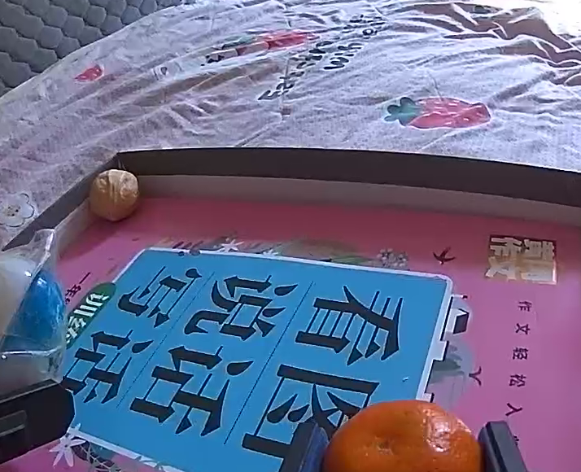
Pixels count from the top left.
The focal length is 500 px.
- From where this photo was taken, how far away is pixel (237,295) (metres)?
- Roughly 0.220 meters.
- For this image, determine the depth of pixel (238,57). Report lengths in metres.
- Roughly 0.527 meters.
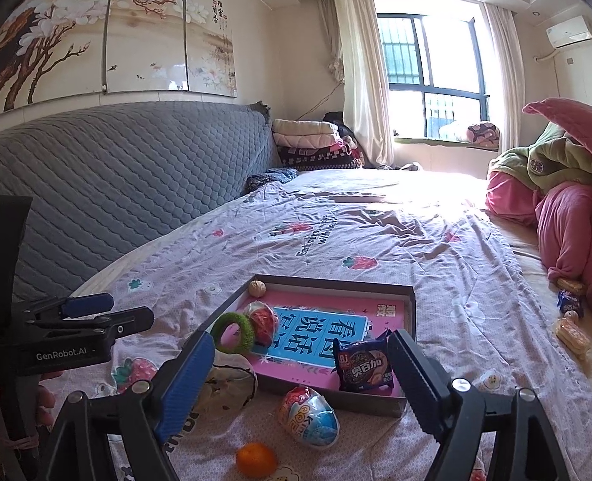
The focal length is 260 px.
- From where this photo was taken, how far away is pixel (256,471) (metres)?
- Roughly 0.166 meters.
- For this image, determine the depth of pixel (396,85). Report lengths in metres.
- Roughly 2.813 meters.
